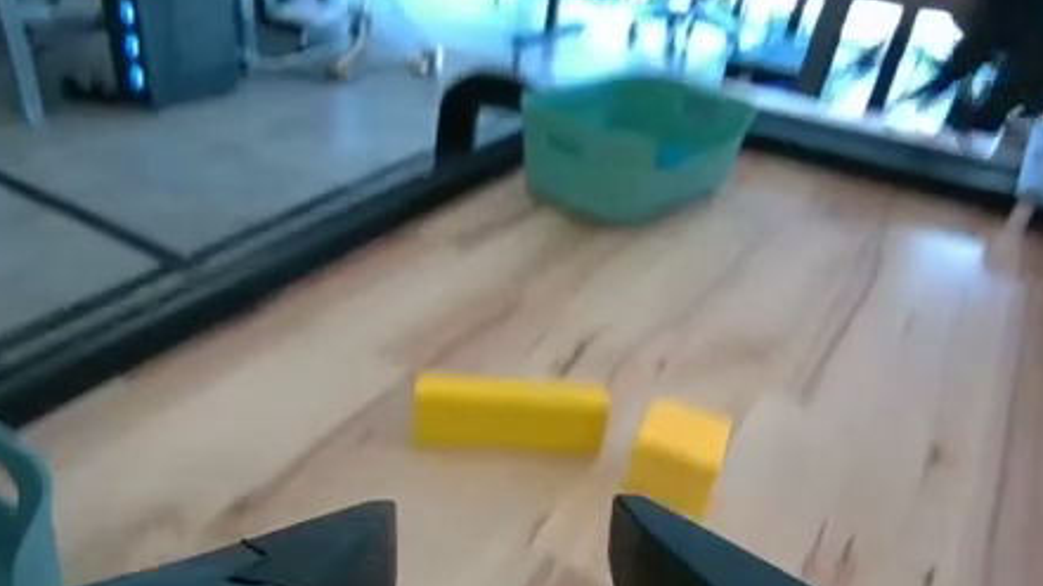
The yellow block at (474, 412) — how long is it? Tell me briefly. At full length, the yellow block at (474, 412) measures close to 75 mm.
